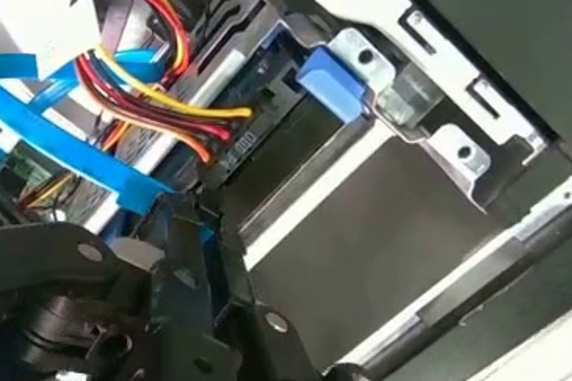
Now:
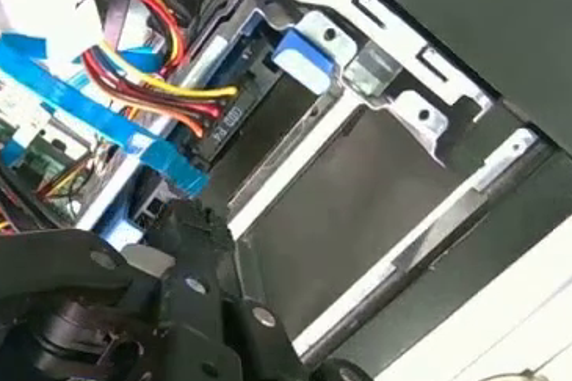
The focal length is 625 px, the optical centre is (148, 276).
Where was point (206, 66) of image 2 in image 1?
[217, 83]
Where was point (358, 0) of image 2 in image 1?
[405, 20]
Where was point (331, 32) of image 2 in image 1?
[367, 53]
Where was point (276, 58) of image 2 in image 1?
[302, 79]
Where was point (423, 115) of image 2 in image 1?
[463, 152]
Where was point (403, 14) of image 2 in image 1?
[457, 40]
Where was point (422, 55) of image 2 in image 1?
[473, 87]
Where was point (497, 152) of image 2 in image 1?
[546, 200]
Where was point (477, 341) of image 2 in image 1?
hidden
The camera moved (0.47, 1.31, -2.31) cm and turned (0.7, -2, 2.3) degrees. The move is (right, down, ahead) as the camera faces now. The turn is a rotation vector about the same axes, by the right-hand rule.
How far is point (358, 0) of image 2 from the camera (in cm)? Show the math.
Same point in image 1: (405, 20)
Lens distortion: small
Corrected for the turn = (405, 20) rotated by (-0.7, 2, -2.3) degrees = (419, 15)
Disparity in x = 419 - 358 = 61 px
Pixels from centre = 419 - 148 = 271 px
Depth = (focal length * move right - pixels from centre * move ahead) / disparity = (625 * 0.47 - 271 * (-2.31)) / 61 = (293.75 - (-626.01)) / 61 = 919.76 / 61 = 15.1 cm
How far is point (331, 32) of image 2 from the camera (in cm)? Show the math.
Same point in image 1: (367, 53)
Lens distortion: small
Corrected for the turn = (367, 53) rotated by (-0.7, 2, -2.3) degrees = (382, 50)
Disparity in x = 382 - 331 = 51 px
Pixels from centre = 382 - 148 = 234 px
Depth = (focal length * move right - pixels from centre * move ahead) / disparity = (625 * 0.47 - 234 * (-2.31)) / 51 = (293.75 - (-540.54)) / 51 = 834.29 / 51 = 16.4 cm
